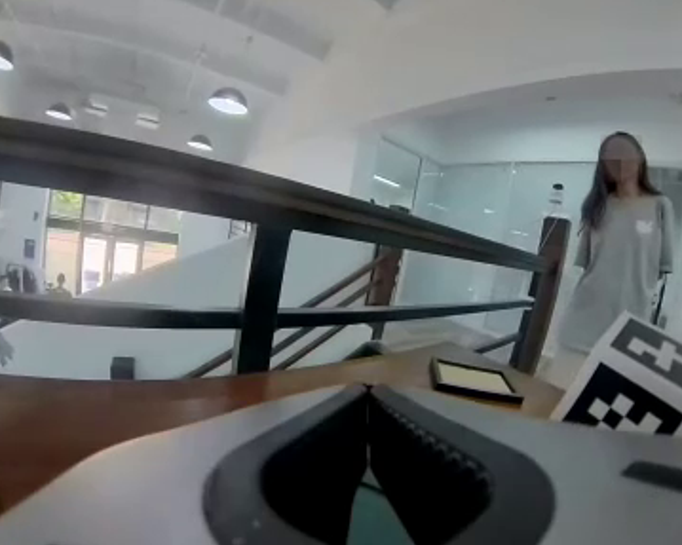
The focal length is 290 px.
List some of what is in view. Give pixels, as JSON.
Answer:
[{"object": "person", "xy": [624, 247]}]

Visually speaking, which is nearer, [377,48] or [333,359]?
[333,359]

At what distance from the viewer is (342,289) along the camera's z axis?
2414 mm

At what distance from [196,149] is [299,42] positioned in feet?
11.104

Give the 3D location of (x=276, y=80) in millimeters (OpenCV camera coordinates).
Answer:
(-1249, -3544, 4628)

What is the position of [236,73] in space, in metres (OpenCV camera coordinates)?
(-1.888, -3.458, 4.230)

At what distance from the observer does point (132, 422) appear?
25.1 cm

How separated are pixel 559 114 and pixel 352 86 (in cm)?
267.9

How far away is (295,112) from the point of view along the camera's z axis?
4.324 meters

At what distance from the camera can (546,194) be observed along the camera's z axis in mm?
3064

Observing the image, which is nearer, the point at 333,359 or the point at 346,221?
the point at 346,221

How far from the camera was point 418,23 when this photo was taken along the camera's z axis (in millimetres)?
2226

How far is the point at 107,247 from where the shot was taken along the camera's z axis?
568.8cm

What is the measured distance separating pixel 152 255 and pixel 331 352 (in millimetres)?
6061

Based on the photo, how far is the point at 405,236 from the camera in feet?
2.018

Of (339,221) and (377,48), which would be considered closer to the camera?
(339,221)

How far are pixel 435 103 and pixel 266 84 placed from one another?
3.866 metres

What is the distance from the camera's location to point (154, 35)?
329.4cm
